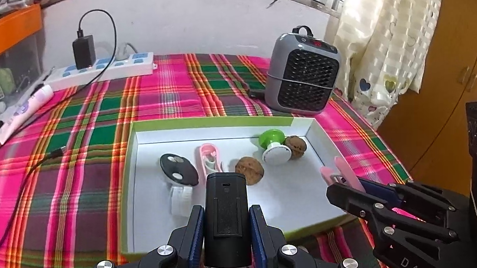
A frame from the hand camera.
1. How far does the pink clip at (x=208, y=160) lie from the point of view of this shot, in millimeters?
about 214 millimeters
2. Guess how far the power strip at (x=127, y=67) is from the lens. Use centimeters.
about 33.3 centimeters
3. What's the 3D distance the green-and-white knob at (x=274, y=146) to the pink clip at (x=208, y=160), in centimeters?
about 7.2 centimeters
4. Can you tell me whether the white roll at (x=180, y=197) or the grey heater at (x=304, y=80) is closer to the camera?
the white roll
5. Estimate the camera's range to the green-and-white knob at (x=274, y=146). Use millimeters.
about 216 millimeters
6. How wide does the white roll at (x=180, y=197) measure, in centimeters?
about 1.8 centimeters
